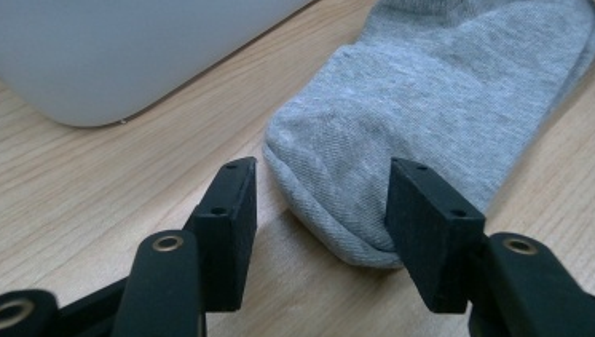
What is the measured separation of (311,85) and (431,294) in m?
0.081

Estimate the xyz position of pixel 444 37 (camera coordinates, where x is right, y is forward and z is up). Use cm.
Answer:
(5.7, 13.5, 5.1)

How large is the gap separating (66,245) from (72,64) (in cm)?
5.8

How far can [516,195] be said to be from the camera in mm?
120

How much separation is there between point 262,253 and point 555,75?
0.392ft

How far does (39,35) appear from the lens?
0.096 meters

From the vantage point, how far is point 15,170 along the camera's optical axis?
0.409 ft

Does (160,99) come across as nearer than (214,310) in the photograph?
No

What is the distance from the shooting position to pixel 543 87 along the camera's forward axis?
0.121 meters

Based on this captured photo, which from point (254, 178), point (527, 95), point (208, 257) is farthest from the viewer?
point (527, 95)

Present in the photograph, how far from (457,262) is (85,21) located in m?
0.119

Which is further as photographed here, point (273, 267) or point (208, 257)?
point (273, 267)

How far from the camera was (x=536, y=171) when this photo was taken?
125mm

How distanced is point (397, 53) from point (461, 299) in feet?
0.312

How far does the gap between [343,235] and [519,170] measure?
0.077m

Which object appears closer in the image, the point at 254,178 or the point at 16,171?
the point at 254,178

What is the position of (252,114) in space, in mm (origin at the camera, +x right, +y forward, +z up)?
(-18, 140, 22)

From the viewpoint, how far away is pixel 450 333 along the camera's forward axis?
0.097 metres

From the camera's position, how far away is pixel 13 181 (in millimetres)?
122

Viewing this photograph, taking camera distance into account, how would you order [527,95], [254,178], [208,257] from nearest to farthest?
[208,257]
[254,178]
[527,95]

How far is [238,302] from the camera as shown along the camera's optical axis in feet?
0.248

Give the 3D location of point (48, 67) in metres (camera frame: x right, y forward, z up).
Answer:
(-0.077, 0.105, 0.031)

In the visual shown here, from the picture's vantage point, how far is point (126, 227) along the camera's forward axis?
0.370ft
